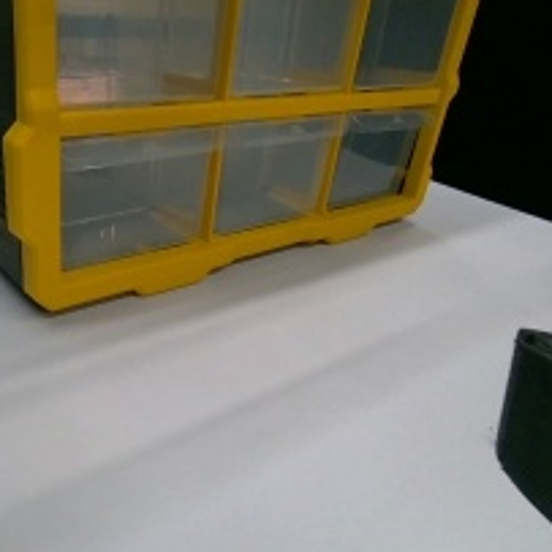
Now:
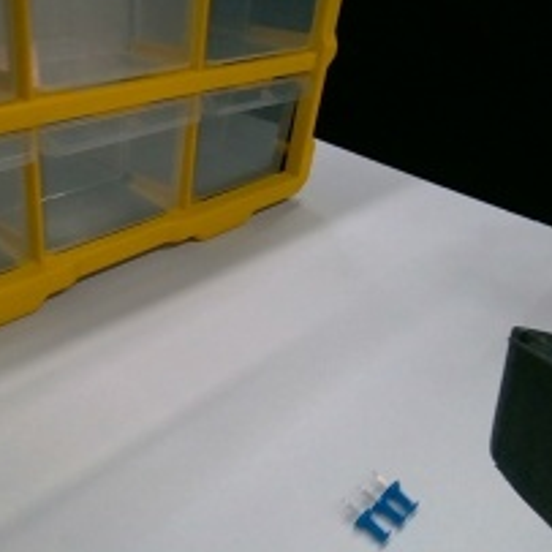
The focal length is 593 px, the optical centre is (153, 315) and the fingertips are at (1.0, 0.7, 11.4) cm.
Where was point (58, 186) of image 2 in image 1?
[226, 181]
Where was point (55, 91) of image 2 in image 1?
[242, 96]
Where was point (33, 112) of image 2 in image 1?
[226, 111]
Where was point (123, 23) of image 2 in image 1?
[280, 58]
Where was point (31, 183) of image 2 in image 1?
[213, 170]
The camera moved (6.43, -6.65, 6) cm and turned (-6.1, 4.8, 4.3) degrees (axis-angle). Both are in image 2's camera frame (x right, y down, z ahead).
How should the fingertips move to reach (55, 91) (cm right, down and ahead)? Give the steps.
In image 1: (242, 96)
Lens distortion: small
With the camera's turn undone = (242, 96) rotated by (6.1, -4.8, -4.3) degrees = (175, 19)
Parallax in x = 175 − 55 = 120 px
Pixels from centre = 175 − 153 = 22 px
Depth = (focal length × move right − pixels from centre × move ahead) / parallax = (593 × 6.43 − 22 × 6) / 120 = (3812.99 − 132) / 120 = 3680.99 / 120 = 30.7 cm
Right of the camera = (x − centre x) × depth / focal length = (55 − 153) × 30.7 / 593 = -5.1 cm
Down from the camera = (y − centre y) × depth / focal length = (91 − 315) × 30.7 / 593 = -11.6 cm
Offset = (right, down, depth) − fingertips = (-5.1, -11.6, 30.7) − (1.0, 0.7, 11.4) = (-6.1, -12.3, 19.3) cm
Would the fingertips close on that exact spot? no
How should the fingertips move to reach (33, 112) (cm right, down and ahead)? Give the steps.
In image 1: (226, 111)
Lens distortion: small
With the camera's turn undone = (226, 111) rotated by (6.1, -4.8, -4.3) degrees = (160, 36)
Parallax in x = 160 − 33 = 127 px
Pixels from centre = 160 − 153 = 7 px
Depth = (focal length × move right − pixels from centre × move ahead) / parallax = (593 × 6.43 − 7 × 6) / 127 = (3812.99 − 42) / 127 = 3770.99 / 127 = 29.7 cm
Right of the camera = (x − centre x) × depth / focal length = (33 − 153) × 29.7 / 593 = -6.0 cm
Down from the camera = (y − centre y) × depth / focal length = (112 − 315) × 29.7 / 593 = -10.2 cm
Offset = (right, down, depth) − fingertips = (-6.0, -10.2, 29.7) − (1.0, 0.7, 11.4) = (-7.0, -10.9, 18.3) cm
Would the fingertips close on that exact spot? no
